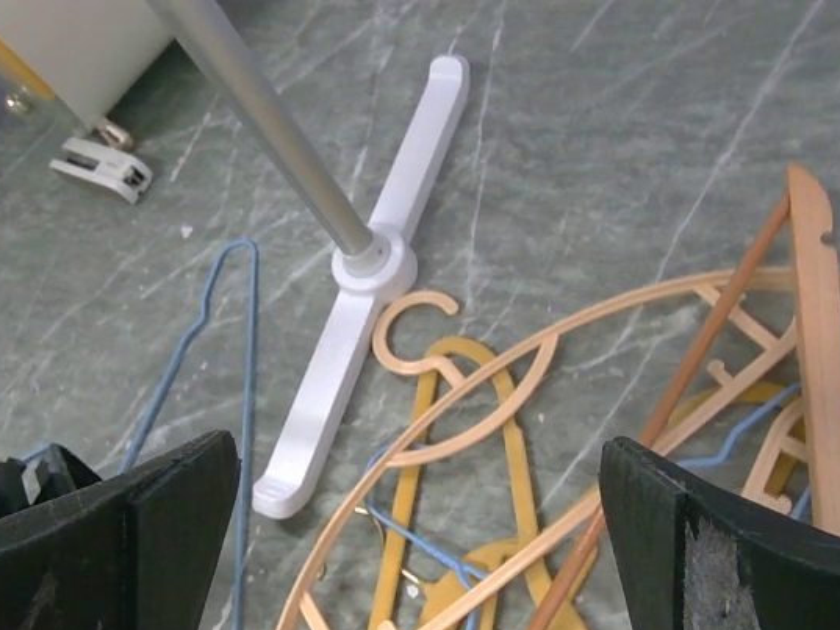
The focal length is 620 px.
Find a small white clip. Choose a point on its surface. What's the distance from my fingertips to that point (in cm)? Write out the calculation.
Where the fingertips would meet: pixel (429, 440), depth ~ 14.9 cm
Small white clip: pixel (91, 163), depth ~ 56.4 cm
Forward = object depth - fingertip depth = 56.4 - 14.9 = 41.5 cm
Right of the fingertips ~ -32.2 cm
Down from the fingertips ~ -20.9 cm
Straight-line distance = sqrt(forward**2 + right**2 + down**2) = sqrt(41.5**2 + (-32.2)**2 + (-20.9)**2) = 56.5 cm
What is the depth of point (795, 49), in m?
0.430
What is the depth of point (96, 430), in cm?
48.1
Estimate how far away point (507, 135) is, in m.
0.472
